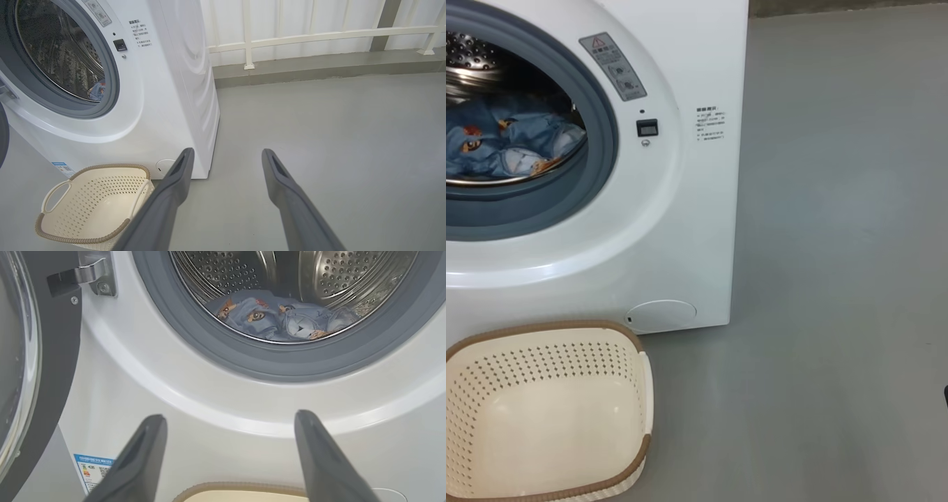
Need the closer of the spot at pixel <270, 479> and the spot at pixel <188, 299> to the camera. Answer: the spot at pixel <188, 299>
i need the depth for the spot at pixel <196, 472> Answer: 18.9 inches
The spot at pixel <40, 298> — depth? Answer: 10.3 inches
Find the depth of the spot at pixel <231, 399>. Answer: 16.3 inches
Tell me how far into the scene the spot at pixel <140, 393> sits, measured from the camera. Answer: 15.7 inches
